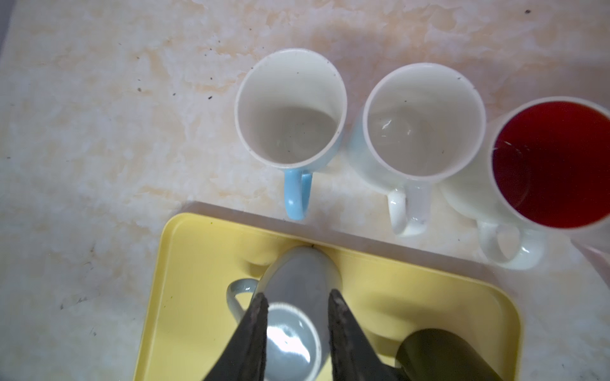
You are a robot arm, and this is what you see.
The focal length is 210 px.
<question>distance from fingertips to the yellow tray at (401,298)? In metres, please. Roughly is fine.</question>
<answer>0.17 meters</answer>
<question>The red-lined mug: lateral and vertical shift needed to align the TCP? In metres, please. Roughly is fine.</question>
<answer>right by 0.21 meters and up by 0.00 meters</answer>
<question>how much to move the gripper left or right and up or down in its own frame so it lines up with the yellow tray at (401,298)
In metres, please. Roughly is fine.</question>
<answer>right by 0.10 meters and down by 0.11 meters</answer>
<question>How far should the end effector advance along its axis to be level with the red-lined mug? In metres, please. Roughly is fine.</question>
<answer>0.11 meters</answer>
